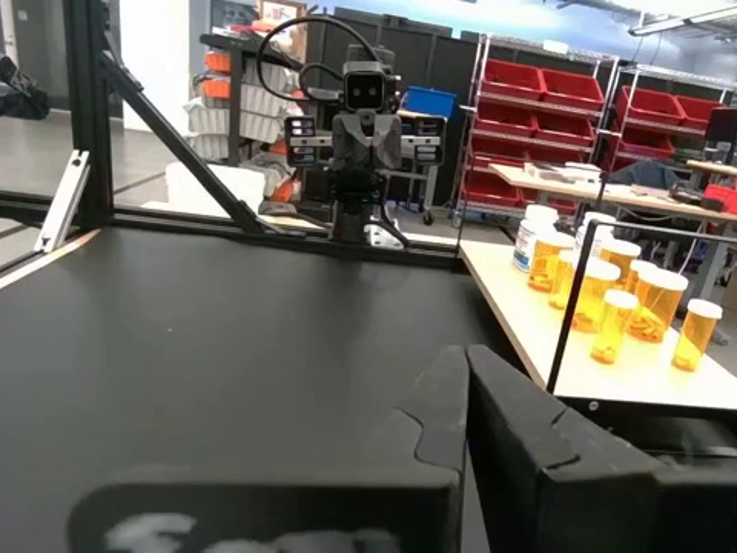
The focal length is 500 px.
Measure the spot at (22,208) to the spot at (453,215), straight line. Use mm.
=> About 4007 mm.
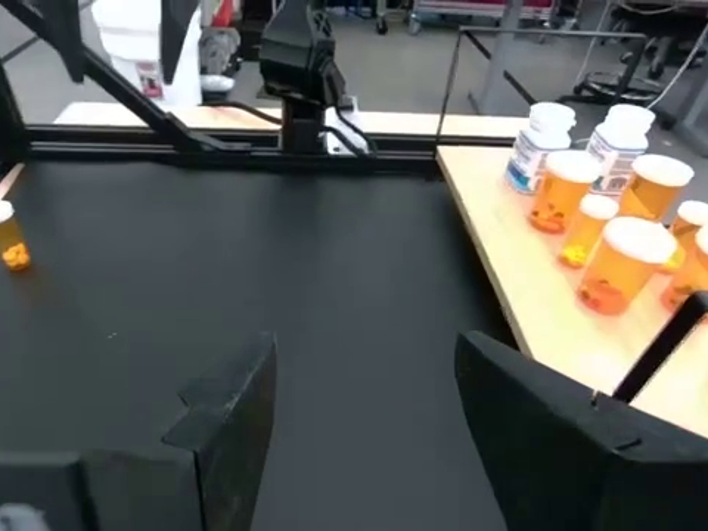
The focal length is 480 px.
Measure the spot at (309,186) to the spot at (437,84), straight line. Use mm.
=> About 2870 mm.
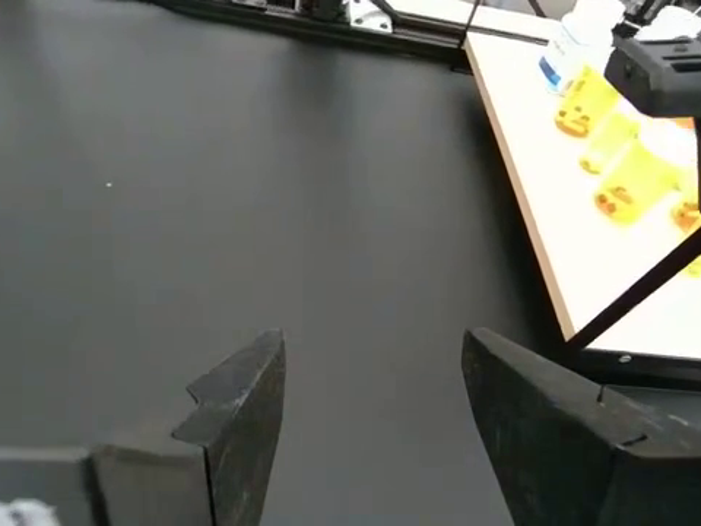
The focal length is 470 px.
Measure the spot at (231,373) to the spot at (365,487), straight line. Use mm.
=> About 214 mm.
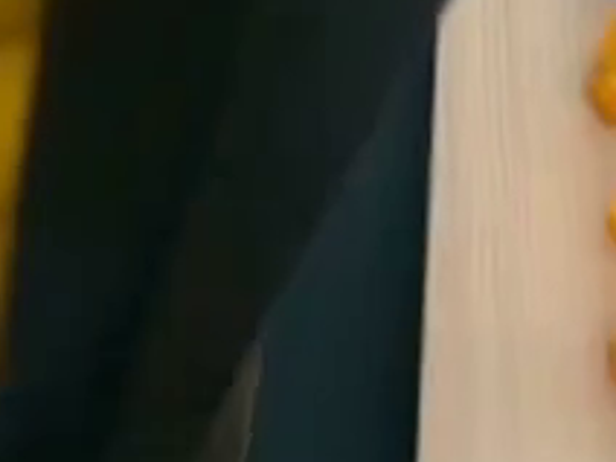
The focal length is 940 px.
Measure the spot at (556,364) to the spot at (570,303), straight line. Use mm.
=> About 22 mm.
